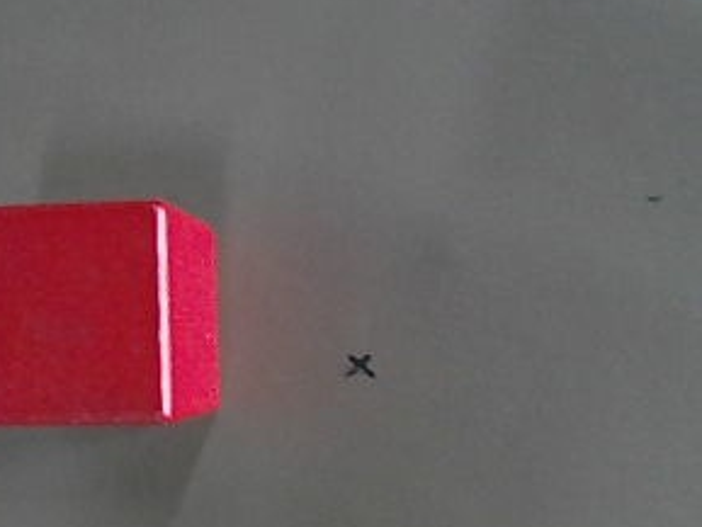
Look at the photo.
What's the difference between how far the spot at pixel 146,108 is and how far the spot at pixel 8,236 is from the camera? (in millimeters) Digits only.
52
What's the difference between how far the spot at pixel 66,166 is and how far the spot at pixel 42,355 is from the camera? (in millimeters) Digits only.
57
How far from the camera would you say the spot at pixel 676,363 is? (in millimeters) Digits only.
285
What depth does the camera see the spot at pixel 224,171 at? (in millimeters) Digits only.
302
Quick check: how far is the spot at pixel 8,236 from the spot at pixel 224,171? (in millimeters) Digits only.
68
